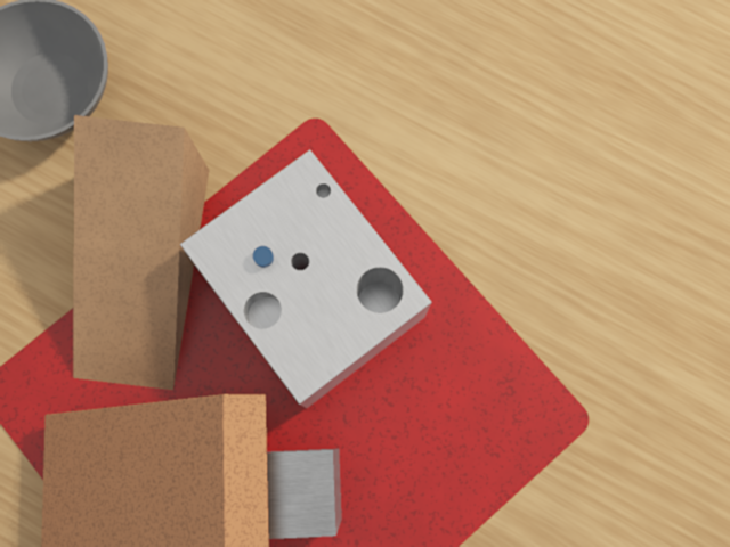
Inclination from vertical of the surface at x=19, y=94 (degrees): 86 degrees
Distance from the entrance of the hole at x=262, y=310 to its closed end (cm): 2.3 centimeters
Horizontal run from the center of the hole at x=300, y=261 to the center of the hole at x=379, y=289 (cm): 6.1 centimeters
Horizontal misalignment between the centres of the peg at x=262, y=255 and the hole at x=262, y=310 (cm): 3.8 centimeters
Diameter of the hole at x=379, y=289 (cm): 3.4 centimeters
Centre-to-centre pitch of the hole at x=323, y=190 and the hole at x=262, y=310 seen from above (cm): 9.9 centimeters
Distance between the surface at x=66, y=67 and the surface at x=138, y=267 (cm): 20.6 centimeters
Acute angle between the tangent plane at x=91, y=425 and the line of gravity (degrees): 48 degrees
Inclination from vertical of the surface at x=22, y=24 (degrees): 29 degrees
